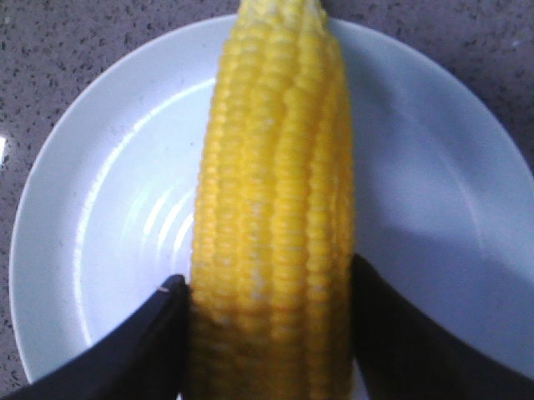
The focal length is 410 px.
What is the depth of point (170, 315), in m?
0.089
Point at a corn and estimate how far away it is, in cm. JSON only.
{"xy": [273, 235], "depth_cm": 9.6}
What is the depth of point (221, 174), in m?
0.103
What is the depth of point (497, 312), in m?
0.136
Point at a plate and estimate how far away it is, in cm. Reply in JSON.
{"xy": [444, 179], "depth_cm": 13.9}
